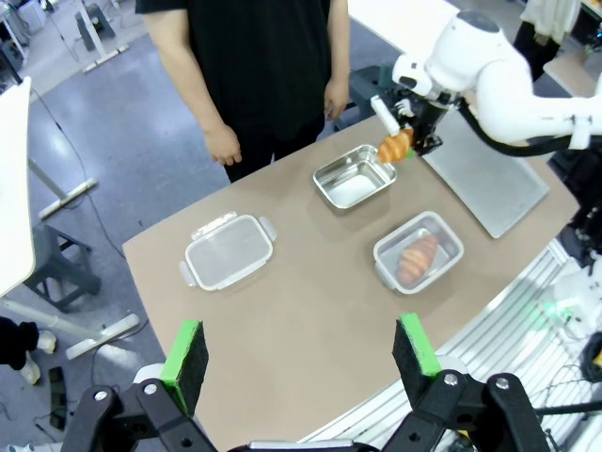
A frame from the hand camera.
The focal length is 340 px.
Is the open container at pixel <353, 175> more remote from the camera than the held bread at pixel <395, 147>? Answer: yep
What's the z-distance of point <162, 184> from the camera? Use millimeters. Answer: 1929 millimeters or so.
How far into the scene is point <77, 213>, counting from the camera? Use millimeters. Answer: It's 1864 millimeters away.
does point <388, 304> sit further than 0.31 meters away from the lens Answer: yep
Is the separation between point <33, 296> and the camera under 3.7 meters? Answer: yep
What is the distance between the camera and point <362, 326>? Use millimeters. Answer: Estimated at 695 millimeters.
